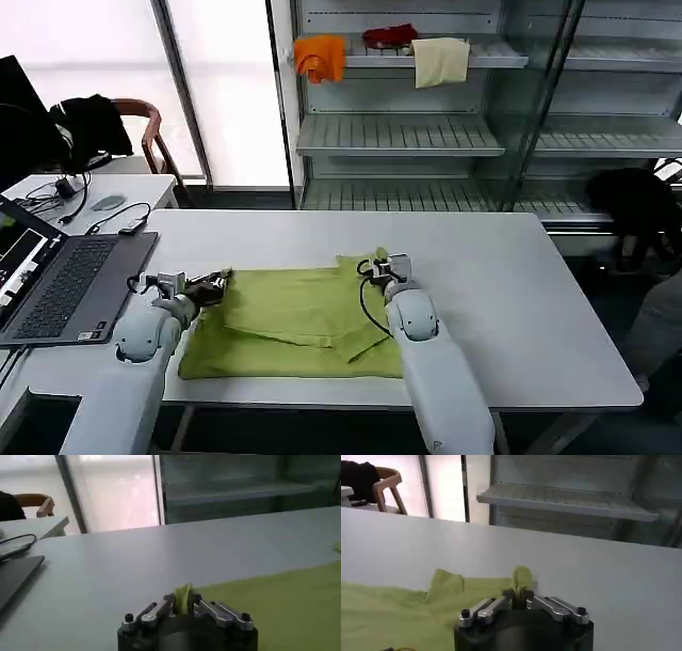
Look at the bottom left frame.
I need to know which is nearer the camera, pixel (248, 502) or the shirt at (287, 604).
shirt at (287, 604)
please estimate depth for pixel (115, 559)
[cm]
32.6
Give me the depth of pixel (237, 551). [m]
0.323
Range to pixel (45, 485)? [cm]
141.3
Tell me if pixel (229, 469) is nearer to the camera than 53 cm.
No.
